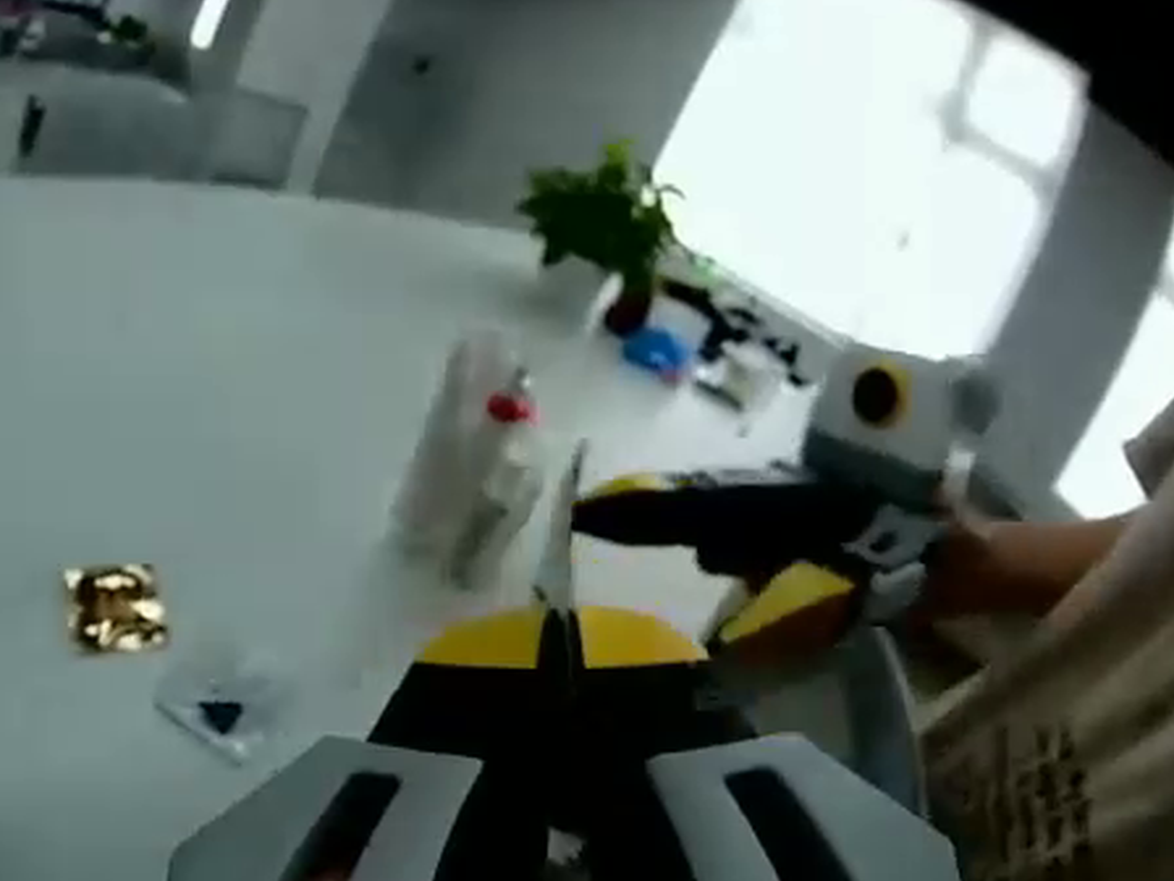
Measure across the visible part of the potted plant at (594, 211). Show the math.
True size: about 31.0 cm
Edge pixels: (551, 168), (654, 272)
Apparent size = sqrt((654 - 551)^2 + (272 - 168)^2) = 146 px
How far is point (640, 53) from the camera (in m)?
2.36
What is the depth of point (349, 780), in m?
0.05
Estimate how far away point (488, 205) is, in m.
2.86
